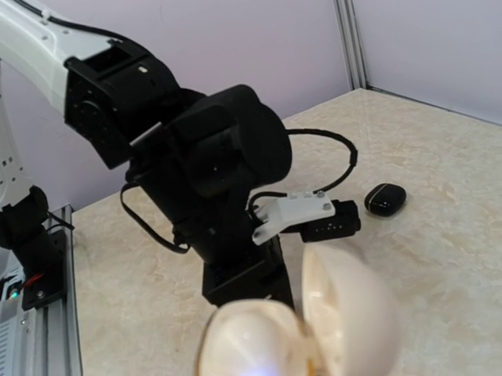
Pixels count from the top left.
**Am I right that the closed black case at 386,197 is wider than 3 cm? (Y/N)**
Y

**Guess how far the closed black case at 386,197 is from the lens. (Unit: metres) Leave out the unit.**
0.485

